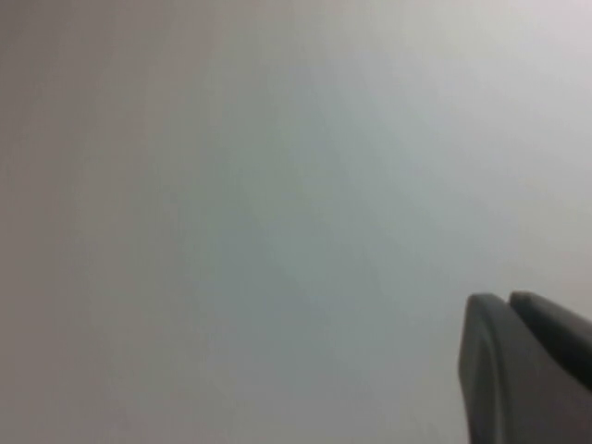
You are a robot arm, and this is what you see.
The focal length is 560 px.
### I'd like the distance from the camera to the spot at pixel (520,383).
Its depth is about 3.2 inches.

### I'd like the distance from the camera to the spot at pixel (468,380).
Its depth is about 4.4 inches.

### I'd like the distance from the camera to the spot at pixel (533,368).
Its depth is about 3.3 inches.

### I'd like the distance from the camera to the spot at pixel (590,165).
Its depth is about 13.7 inches.

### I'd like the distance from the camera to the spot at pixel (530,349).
Its depth is about 3.5 inches.

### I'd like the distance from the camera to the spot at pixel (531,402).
Its depth is about 3.0 inches.

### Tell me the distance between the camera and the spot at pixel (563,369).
I'd say 3.3 inches.

